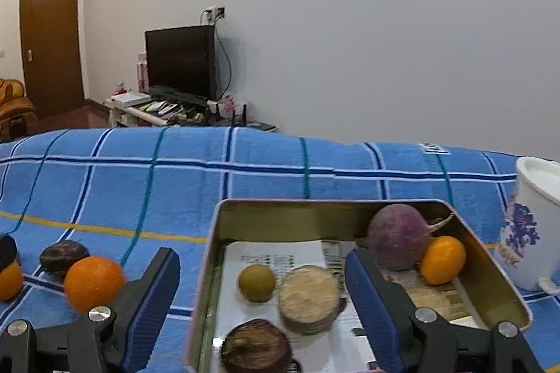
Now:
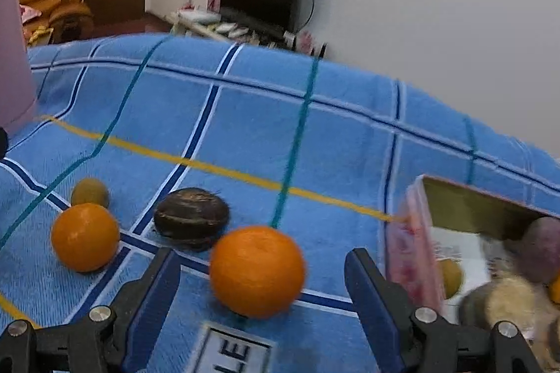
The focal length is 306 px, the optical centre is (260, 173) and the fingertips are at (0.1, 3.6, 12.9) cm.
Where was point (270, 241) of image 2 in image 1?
[96, 262]
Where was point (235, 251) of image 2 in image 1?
[75, 271]
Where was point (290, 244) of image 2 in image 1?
[113, 264]
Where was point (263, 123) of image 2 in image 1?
[123, 187]
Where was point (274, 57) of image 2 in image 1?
[132, 135]
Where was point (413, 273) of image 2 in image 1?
[208, 281]
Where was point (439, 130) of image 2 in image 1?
[269, 160]
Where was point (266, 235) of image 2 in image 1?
[96, 259]
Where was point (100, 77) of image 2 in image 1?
[18, 171]
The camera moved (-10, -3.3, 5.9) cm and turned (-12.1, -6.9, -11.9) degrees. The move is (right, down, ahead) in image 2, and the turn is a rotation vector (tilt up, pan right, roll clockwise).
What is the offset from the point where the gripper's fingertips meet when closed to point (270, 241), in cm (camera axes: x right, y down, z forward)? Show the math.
Same point in image 1: (96, 262)
Lens distortion: too large to triangulate
Depth by eye ~ 14.0 cm
Right of the camera = (x - centre x) * depth / focal length = (270 - 260) * 14.0 / 306 = 0.5 cm
Down from the camera = (y - centre y) * depth / focal length = (241 - 173) * 14.0 / 306 = 3.1 cm
From the fingertips = (right, down, depth) - fingertips = (0.5, 3.1, 14.0) - (0.1, 3.6, 12.9) = (0.4, -0.5, 1.1) cm
Between the fingers? maybe
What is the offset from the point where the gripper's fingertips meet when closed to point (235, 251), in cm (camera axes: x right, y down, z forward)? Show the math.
Same point in image 1: (75, 271)
Lens distortion: too large to triangulate
Depth by eye ~ 13.6 cm
Right of the camera = (x - centre x) * depth / focal length = (235 - 260) * 13.6 / 306 = -1.1 cm
Down from the camera = (y - centre y) * depth / focal length = (251 - 173) * 13.6 / 306 = 3.5 cm
From the fingertips = (right, down, depth) - fingertips = (-1.1, 3.5, 13.6) - (0.1, 3.6, 12.9) = (-1.2, -0.1, 0.7) cm
Between the fingers? maybe
